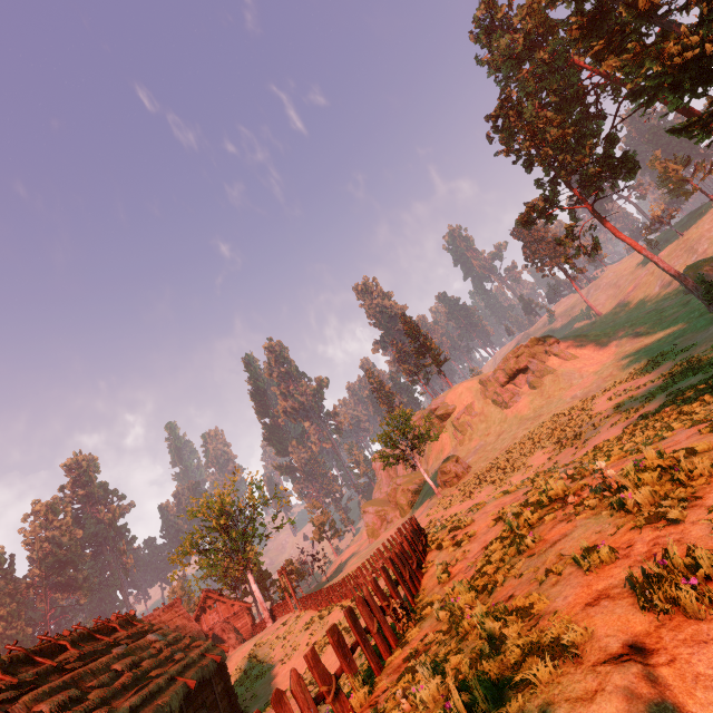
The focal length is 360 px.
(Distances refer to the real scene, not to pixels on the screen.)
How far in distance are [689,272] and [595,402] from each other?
25.2 meters

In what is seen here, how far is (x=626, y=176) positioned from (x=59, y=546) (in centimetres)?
11446

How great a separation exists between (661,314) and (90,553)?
11117 centimetres

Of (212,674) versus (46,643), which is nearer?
(46,643)

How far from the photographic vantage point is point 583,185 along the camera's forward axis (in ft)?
123

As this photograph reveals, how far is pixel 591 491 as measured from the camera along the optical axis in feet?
24.6

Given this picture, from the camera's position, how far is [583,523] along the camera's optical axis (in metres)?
6.19

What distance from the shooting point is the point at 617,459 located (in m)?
9.20

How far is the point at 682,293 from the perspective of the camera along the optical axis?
43688 millimetres

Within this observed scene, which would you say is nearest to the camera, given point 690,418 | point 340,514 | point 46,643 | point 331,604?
point 690,418

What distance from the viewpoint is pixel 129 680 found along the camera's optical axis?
47.3 ft

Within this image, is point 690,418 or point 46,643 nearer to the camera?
point 690,418

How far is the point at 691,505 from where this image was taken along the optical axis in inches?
202

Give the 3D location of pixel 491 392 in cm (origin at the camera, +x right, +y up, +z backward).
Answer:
(1903, -509, -5012)

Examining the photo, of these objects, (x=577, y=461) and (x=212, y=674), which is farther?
(x=212, y=674)

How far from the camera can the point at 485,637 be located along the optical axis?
16.0ft

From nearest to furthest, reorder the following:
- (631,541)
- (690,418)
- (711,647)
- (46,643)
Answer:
(711,647) < (631,541) < (690,418) < (46,643)

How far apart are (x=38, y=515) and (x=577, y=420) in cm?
10402

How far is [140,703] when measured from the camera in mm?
13453

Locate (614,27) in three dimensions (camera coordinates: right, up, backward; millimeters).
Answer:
(21093, 26924, -29156)

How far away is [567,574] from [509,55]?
54646 millimetres

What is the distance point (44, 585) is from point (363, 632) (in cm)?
9882

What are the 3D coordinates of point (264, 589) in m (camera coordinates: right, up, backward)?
(-15.72, -39.92, -60.97)
